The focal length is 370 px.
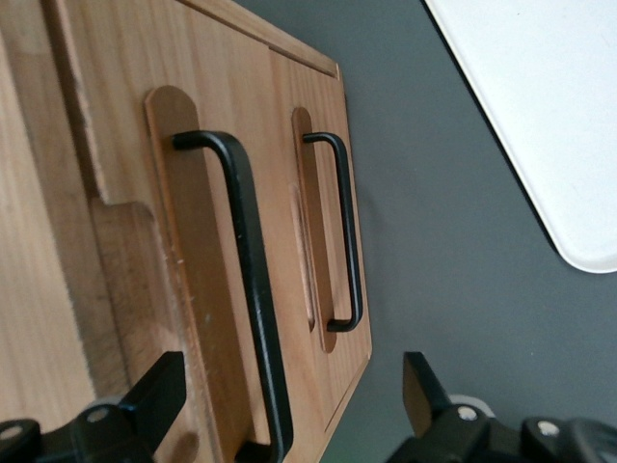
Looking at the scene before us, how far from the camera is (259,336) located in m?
0.169

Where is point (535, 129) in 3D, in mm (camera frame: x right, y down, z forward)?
(207, -95, 343)

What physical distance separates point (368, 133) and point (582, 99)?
195 millimetres

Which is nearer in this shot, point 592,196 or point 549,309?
point 592,196

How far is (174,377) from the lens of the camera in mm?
133

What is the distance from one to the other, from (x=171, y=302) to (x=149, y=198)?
0.046 m

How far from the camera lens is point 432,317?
0.425 meters

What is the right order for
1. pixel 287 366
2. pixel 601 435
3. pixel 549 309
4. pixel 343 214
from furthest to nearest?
pixel 549 309 → pixel 343 214 → pixel 287 366 → pixel 601 435

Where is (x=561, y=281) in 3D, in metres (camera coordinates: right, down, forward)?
(0.246, 0.049, 0.364)

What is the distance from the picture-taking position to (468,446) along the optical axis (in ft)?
0.275

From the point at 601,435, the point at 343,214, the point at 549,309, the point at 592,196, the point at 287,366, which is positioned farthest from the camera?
the point at 549,309

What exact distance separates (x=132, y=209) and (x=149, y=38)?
75 mm

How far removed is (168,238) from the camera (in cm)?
16.1

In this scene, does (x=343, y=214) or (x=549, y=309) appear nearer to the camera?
(x=343, y=214)

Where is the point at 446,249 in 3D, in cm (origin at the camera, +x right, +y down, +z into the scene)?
(14.5, 1.9, 40.1)

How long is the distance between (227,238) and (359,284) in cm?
15.1

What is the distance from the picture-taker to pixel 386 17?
37.1 cm

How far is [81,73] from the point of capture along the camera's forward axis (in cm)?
12.9

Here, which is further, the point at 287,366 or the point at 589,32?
the point at 589,32

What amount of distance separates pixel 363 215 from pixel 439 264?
0.100 meters

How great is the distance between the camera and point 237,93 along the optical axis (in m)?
0.218

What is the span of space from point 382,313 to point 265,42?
32.3 centimetres

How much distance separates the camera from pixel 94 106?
13.3 centimetres
